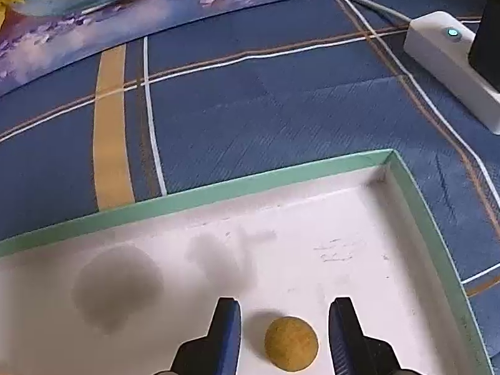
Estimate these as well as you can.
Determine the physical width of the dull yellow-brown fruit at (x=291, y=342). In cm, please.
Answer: Maybe 2.5cm.
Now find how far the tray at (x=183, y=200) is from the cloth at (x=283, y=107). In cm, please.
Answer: Straight line: 10.4cm.
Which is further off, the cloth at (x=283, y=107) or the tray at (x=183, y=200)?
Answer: My answer is the cloth.
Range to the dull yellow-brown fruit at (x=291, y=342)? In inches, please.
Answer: 6.6in from the camera.
